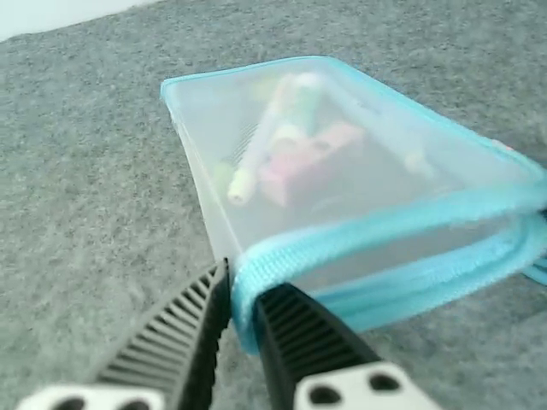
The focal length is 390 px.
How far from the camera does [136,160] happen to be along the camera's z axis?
0.254 m

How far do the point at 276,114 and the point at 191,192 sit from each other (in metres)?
0.072

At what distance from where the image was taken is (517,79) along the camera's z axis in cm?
25.7

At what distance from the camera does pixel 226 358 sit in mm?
181

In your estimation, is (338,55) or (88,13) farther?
(88,13)

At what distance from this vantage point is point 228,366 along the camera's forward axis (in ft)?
0.590

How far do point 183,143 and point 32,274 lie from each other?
0.375 feet

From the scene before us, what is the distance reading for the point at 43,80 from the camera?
30.9 centimetres

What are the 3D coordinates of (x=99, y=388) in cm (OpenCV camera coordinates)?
(-3.3, 3.5, 7.4)

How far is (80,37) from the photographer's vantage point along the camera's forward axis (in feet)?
1.112

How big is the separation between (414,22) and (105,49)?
0.831ft

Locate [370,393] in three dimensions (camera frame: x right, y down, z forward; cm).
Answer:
(1.8, 3.4, 7.1)

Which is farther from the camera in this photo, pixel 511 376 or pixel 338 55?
pixel 338 55

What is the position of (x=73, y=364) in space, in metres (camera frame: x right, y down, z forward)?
(-0.096, 0.076, 0.187)

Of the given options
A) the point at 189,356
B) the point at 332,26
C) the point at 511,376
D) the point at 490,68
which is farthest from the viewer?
the point at 332,26

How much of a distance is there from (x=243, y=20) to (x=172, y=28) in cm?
6.2

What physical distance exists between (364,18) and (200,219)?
0.720 ft

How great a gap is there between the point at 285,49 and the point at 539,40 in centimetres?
18.5

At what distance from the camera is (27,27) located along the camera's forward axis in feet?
1.133

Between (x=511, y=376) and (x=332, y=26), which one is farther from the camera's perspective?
(x=332, y=26)

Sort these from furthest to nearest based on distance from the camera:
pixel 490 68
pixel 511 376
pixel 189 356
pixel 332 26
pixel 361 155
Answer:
pixel 332 26 > pixel 490 68 > pixel 361 155 > pixel 511 376 > pixel 189 356

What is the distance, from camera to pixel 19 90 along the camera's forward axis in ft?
0.999

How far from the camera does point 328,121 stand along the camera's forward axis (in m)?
0.232
